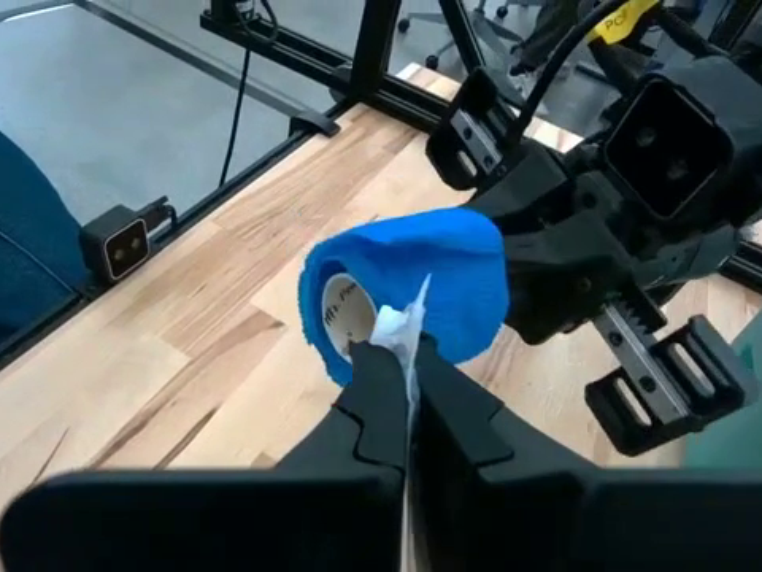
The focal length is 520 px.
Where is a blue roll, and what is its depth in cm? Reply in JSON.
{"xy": [375, 261], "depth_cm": 14.9}
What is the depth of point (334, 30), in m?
2.648
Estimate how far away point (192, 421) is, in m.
0.366
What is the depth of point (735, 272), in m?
0.610
